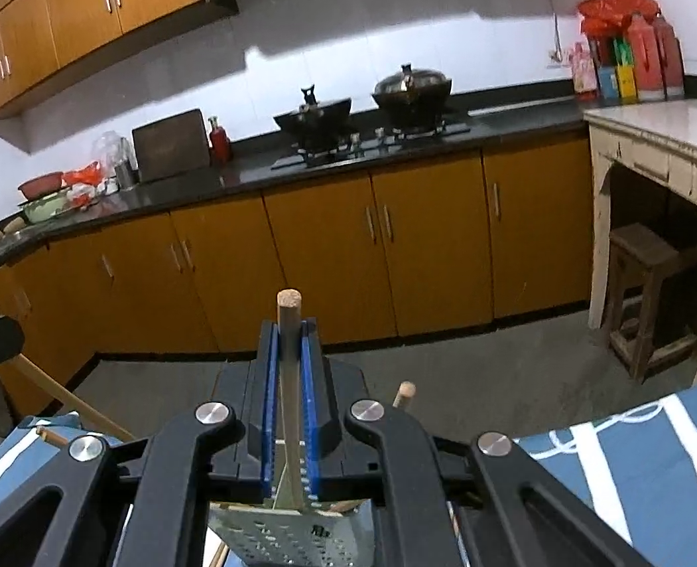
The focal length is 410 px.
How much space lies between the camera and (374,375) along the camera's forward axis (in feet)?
4.90

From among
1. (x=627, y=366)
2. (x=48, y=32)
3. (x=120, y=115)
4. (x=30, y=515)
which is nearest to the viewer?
(x=30, y=515)

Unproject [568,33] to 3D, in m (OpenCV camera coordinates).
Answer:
(1.075, -1.086, 1.438)

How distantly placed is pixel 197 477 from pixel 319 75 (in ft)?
6.07

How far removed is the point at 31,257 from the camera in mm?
1446

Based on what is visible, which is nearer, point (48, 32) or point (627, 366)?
point (627, 366)

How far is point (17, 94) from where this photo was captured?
1404 mm

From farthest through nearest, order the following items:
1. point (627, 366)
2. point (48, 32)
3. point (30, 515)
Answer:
point (48, 32), point (627, 366), point (30, 515)

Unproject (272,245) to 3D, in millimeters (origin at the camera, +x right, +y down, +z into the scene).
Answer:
(-271, -135, 1439)

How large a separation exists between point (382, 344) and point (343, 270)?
0.38 meters

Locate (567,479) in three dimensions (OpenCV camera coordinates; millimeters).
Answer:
(229, 205, 342)

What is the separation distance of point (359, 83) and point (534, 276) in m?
1.10

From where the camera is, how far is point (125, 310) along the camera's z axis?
1.66 metres

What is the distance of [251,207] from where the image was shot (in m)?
1.37

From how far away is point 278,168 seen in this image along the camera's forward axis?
1413 mm

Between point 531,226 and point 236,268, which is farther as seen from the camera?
point 236,268

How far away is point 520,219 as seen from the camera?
132.0cm

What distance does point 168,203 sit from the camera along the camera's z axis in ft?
4.58

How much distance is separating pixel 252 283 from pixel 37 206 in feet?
4.55

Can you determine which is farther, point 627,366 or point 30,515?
point 627,366

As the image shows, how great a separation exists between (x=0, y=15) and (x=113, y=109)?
0.91 meters

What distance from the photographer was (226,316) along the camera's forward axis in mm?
1612

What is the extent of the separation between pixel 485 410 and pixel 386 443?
1.28 metres
